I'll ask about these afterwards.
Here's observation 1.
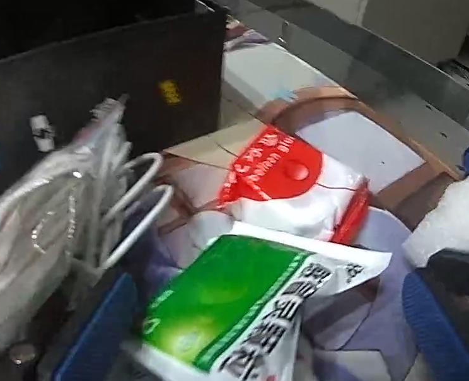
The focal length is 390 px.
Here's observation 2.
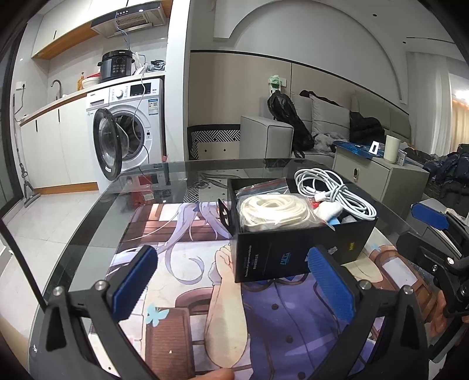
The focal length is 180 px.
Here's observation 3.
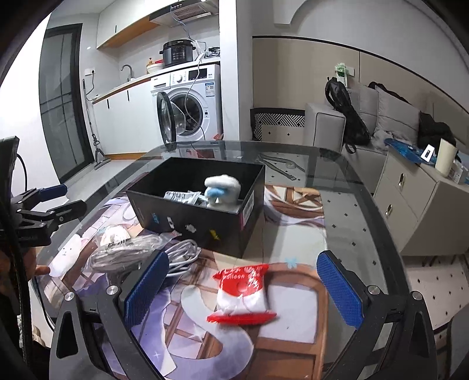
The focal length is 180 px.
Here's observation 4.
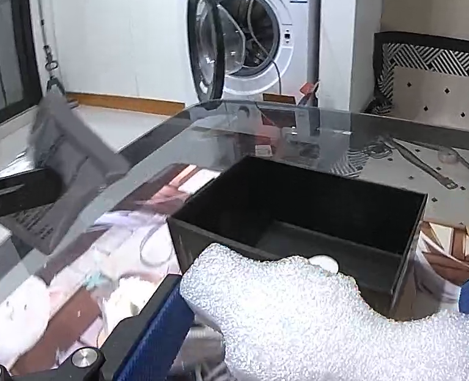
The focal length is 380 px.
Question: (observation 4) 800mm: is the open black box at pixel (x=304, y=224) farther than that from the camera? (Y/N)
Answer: N

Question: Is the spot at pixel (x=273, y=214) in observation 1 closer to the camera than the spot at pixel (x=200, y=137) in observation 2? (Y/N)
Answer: Y

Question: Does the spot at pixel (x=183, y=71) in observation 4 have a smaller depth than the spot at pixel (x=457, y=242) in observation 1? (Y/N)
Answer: N

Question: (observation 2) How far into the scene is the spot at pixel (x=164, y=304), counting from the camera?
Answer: 150mm

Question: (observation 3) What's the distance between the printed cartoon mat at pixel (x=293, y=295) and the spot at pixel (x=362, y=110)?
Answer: 1572mm

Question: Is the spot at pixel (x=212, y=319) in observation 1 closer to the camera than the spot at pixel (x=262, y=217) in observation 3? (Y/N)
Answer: Y

